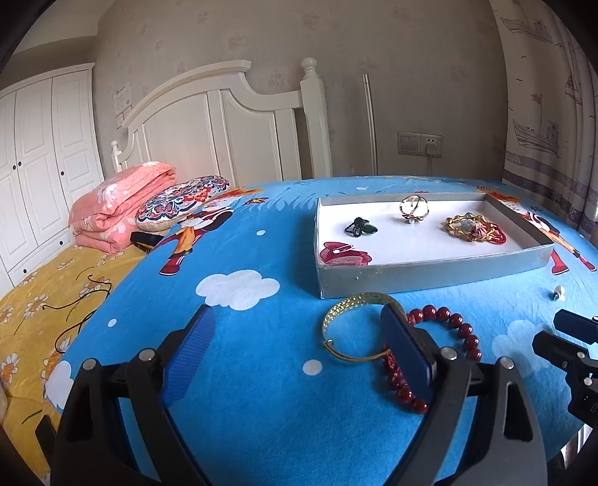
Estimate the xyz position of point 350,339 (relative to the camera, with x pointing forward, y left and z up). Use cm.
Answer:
(15.2, -3.7, -6.6)

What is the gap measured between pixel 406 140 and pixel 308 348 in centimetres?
85.0

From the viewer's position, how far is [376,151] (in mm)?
727

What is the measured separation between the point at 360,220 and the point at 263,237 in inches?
5.12

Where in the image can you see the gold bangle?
(355, 329)

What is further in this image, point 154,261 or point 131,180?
point 131,180

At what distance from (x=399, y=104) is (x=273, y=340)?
881 millimetres

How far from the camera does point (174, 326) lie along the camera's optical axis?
0.583 ft

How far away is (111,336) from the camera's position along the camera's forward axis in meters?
0.16

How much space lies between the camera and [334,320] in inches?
6.69

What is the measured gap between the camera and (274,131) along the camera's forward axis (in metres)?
0.84

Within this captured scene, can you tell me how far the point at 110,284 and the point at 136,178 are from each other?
0.61m

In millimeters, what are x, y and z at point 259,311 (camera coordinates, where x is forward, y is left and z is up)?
(189, 33, -56)

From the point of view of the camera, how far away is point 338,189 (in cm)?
45.4

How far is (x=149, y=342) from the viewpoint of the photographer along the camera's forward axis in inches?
6.32

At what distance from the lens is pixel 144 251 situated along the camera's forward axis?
2.441 ft

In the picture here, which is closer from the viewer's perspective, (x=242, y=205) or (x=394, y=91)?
(x=242, y=205)

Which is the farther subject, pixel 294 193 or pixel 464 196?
pixel 294 193
